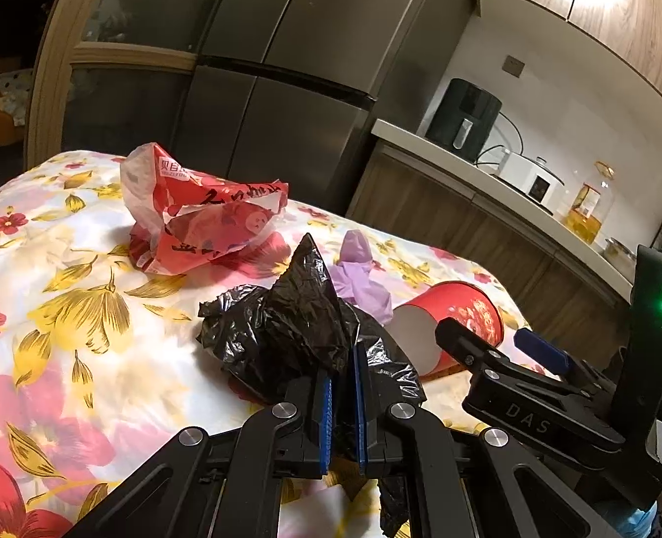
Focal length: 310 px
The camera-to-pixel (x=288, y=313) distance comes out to 12.0 cm.
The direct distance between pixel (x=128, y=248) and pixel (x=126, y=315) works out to 7.4 cm.
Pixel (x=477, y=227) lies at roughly 76.9 cm from the camera.
